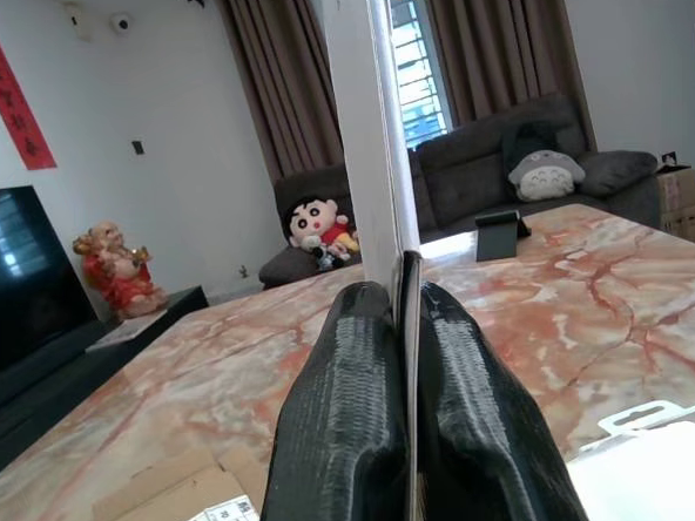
Q1. Is the gap between the camera and the spot at (262, 346) smaller than 15 in? Reply YES or NO.
A1. NO

Q2. What distance separates the spot at (173, 484) from the camera, in inches? Digits only.
A2. 15.9

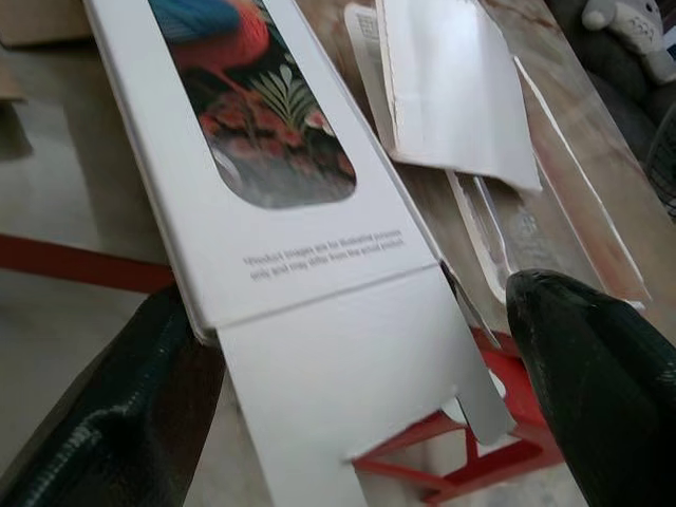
Q3. Is the gap between the camera and the spot at (109, 349) smaller than 1 in? Reply YES or NO.
A3. NO

Q4. What distance separates the spot at (614, 216) from the camera, in inches? Digits only.
A4. 10.1

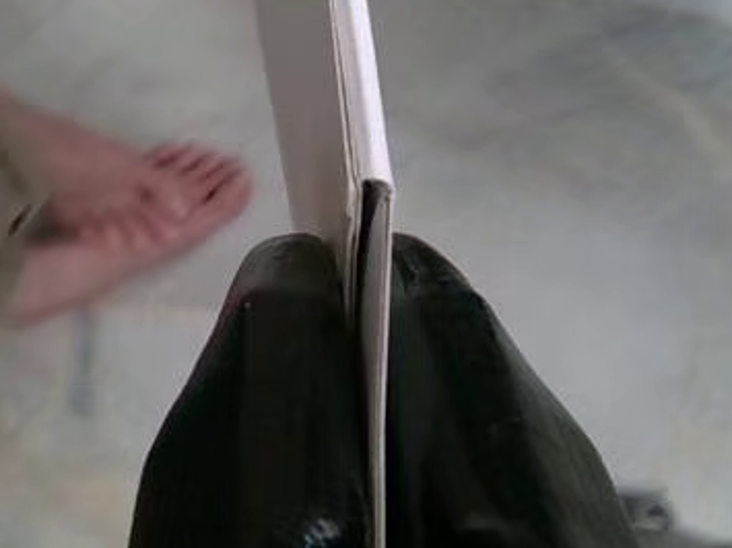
Q5. Is the gap between the camera and the spot at (104, 481) smaller than 65 in? Reply YES or NO.
A5. YES

Q6. What distance separates the spot at (139, 198) from the camera, in inches? Digits only.
A6. 23.7

